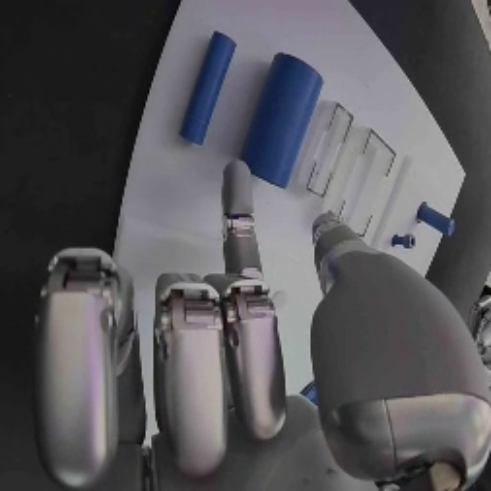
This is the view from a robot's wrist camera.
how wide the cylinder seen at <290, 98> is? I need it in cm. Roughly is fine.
3 cm.

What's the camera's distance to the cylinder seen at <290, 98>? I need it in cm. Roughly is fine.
14 cm.

